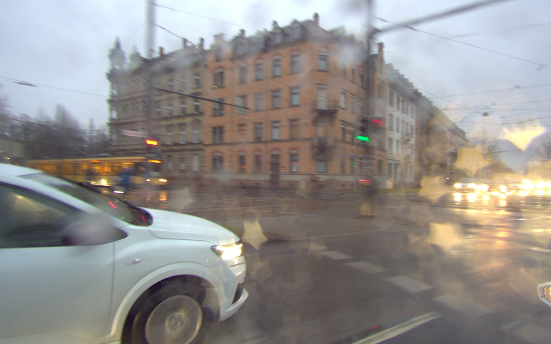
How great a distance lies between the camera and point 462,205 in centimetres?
1379

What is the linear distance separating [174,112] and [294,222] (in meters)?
36.9

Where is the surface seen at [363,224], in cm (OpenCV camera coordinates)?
(231, 131, 757)

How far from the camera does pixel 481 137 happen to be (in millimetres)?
52773

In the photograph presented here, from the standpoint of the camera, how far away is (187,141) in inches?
1516

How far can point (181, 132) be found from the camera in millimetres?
39576

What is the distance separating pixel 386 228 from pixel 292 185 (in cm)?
2273

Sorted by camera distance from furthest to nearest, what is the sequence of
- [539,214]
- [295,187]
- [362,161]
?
[295,187] → [539,214] → [362,161]

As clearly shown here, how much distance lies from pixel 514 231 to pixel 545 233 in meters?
0.65

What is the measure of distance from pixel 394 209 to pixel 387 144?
34.7 m

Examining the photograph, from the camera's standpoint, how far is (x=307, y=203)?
96.5 feet

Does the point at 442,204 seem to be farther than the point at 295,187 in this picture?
No

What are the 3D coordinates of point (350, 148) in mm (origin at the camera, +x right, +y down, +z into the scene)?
(8588, -2855, 33136)

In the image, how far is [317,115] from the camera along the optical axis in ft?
96.9

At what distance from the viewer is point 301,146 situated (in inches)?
1173

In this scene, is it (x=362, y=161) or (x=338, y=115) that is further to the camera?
(x=338, y=115)

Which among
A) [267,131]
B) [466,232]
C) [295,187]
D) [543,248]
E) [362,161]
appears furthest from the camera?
[267,131]

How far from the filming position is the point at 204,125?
36.7 meters

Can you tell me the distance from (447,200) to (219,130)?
27383mm

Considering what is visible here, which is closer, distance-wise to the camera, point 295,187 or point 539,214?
point 539,214

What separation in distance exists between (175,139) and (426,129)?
109 ft

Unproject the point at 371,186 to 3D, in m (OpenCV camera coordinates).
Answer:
(3.11, 0.41, 9.39)

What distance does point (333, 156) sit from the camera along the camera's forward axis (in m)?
30.1
